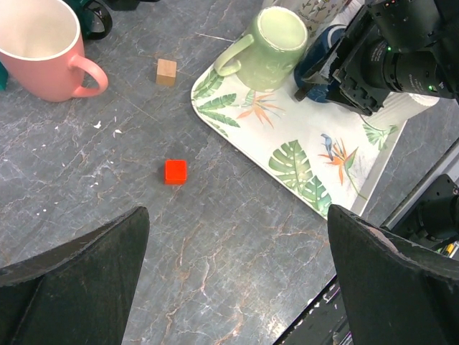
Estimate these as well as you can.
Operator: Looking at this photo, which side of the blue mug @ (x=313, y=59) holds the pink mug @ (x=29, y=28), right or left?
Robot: left
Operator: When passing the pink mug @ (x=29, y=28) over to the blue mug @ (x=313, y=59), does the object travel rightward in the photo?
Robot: yes
